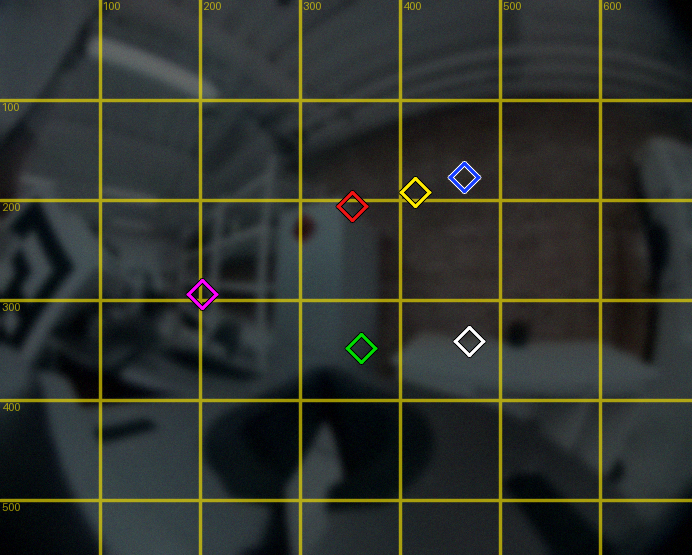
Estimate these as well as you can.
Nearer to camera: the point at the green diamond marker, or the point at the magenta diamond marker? point at the green diamond marker
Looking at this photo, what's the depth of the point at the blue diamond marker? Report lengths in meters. 1.150
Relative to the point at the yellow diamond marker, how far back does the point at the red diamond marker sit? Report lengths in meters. 0.284
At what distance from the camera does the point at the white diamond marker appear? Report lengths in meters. 1.045
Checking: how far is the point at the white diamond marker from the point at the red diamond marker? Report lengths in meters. 1.367
